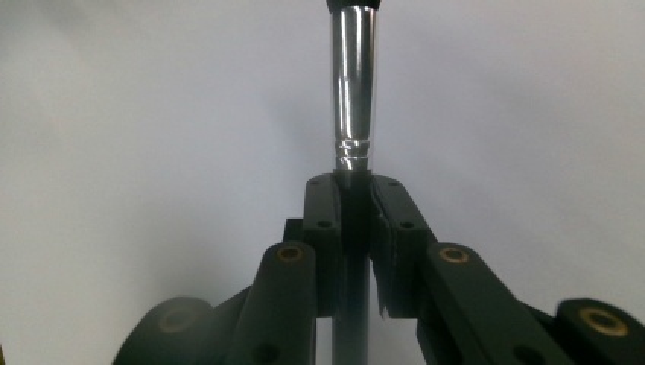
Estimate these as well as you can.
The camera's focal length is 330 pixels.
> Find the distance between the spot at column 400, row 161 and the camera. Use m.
0.172 m
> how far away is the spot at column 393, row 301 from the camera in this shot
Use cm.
7.5 cm
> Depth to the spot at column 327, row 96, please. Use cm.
19.3 cm
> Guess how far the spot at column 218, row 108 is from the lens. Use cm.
20.2 cm
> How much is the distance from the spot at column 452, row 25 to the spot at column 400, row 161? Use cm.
9.8 cm
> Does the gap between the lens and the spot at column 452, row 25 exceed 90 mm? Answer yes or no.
Yes
